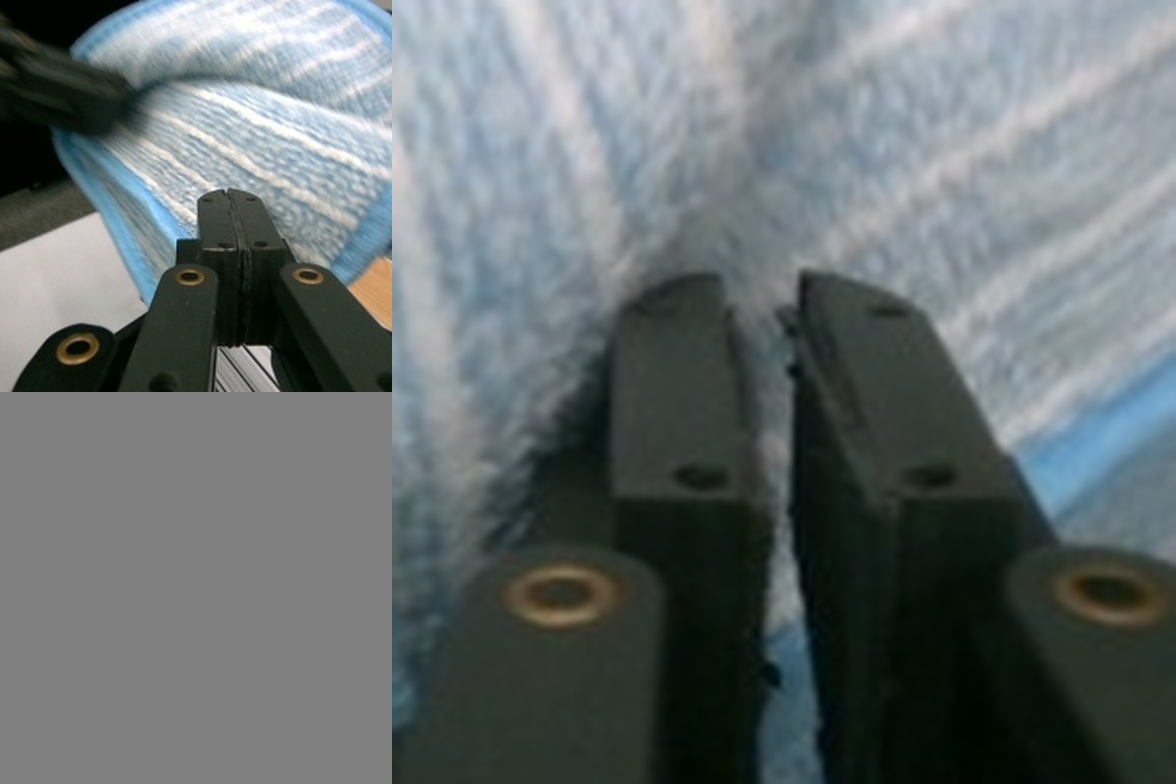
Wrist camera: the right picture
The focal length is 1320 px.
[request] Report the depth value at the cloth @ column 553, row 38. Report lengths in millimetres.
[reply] 113 millimetres.
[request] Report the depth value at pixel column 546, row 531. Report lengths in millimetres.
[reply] 89 millimetres.
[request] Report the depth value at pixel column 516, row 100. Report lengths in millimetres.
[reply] 112 millimetres.
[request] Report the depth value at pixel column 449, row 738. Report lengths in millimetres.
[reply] 58 millimetres.
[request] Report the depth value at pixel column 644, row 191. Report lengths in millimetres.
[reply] 114 millimetres.
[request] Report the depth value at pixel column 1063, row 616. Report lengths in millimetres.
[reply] 68 millimetres.
